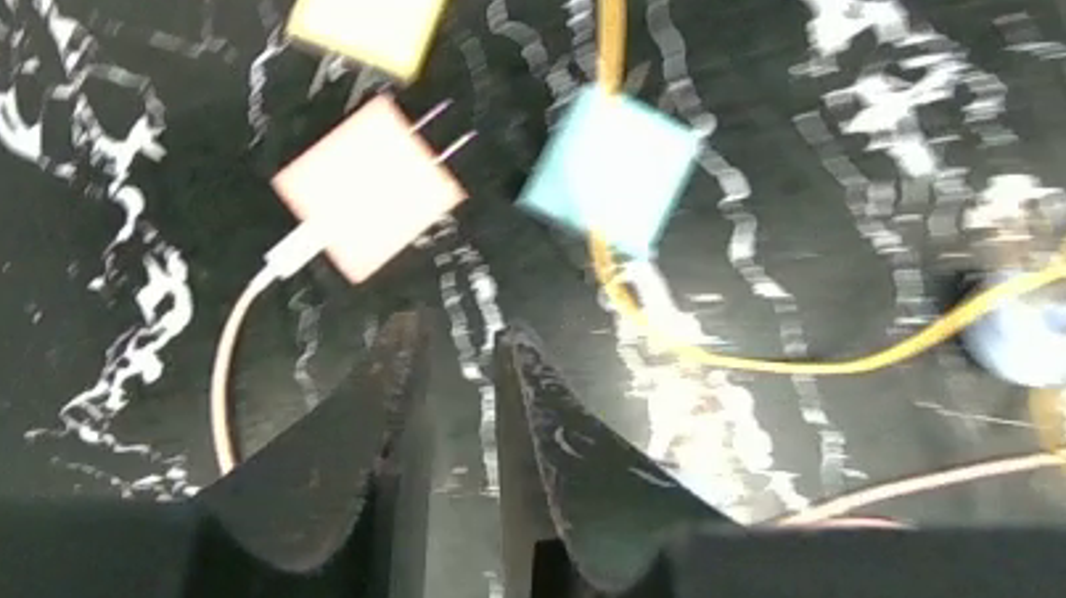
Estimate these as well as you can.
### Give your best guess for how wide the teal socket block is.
4.3 centimeters.

